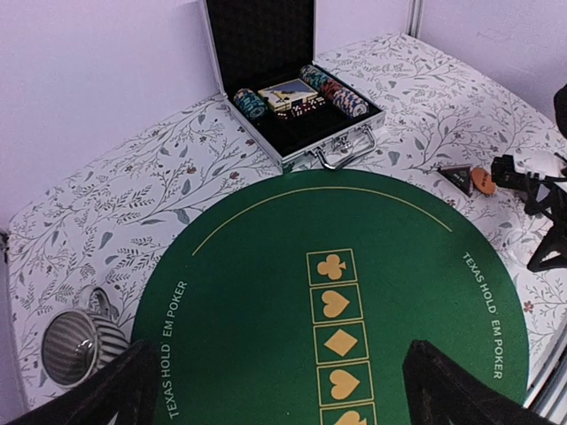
farther of the spot at pixel 264,157 and the spot at pixel 424,305 - the spot at pixel 264,157
point-to-point distance the spot at pixel 424,305–the spot at pixel 303,288 - 14 cm
camera-to-spot at pixel 303,288 distance - 33 cm
range the spot at pixel 58,139 to the spot at pixel 264,157 - 38 cm
